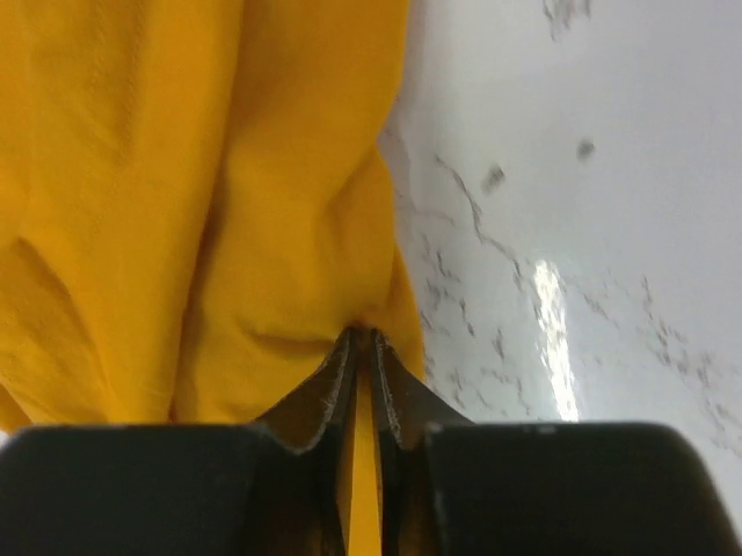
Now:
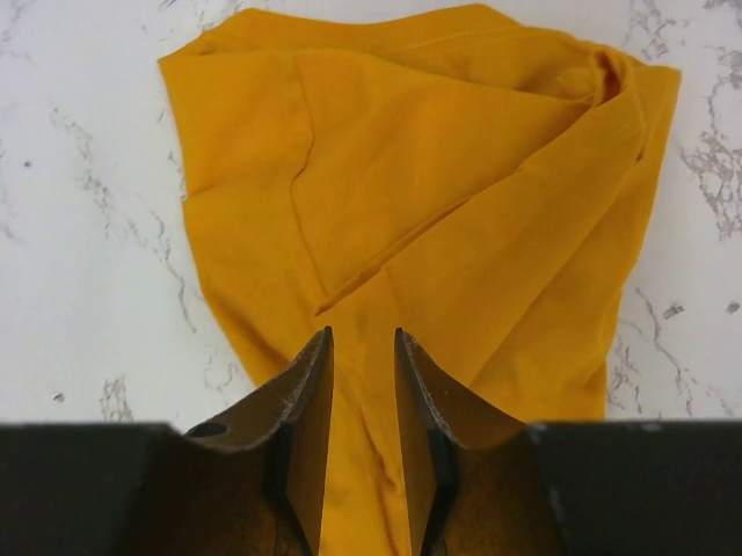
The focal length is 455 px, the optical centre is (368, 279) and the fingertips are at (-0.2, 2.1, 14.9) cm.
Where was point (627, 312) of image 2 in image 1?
[427, 195]
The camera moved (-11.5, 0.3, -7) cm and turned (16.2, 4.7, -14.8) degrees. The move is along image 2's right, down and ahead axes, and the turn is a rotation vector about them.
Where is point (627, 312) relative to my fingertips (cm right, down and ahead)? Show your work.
Match in image 1: (427, 195)
Lens distortion: small
Corrected for the turn = (427, 195) rotated by (-16.2, -4.7, 14.8) degrees = (392, 336)
Parallax in x = 392 − 627 = -235 px
Pixels from centre = 392 − 368 = 24 px
Depth = (focal length × move right − pixels from centre × move ahead) ÷ parallax = (455 × (-11.5) − 24 × (-7)) ÷ (-235) = (-5232.5 − (-168)) ÷ (-235) = -5064.5 ÷ (-235) = 21.6 cm
Right of the camera ≈ 12.5 cm
Down from the camera ≈ 1.6 cm
From the fingertips = (right, down, depth) − fingertips = (12.5, 1.6, 21.6) − (-0.2, 2.1, 14.9) = (12.7, -0.5, 6.7) cm
Between the fingers? no
